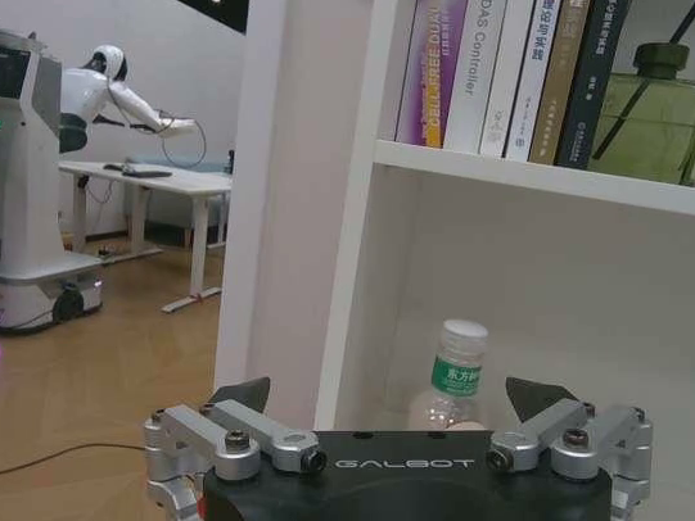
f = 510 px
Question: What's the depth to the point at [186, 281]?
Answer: 3.56 metres.

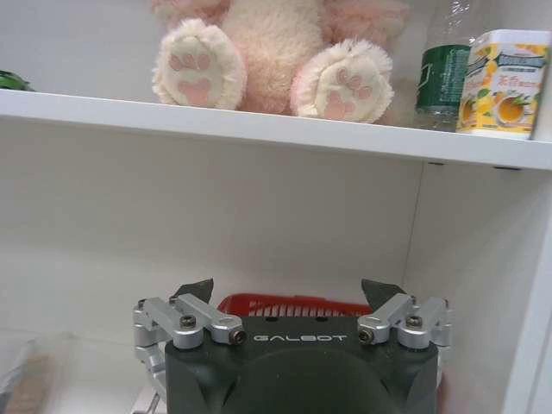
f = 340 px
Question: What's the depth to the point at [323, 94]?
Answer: 0.25 metres.

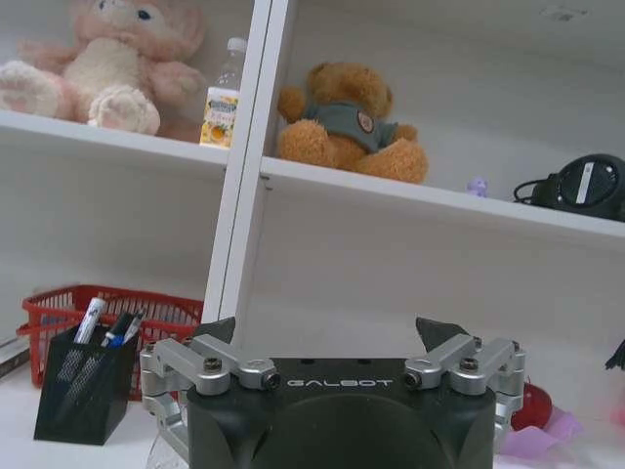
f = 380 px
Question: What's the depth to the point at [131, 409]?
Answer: 0.49 metres.

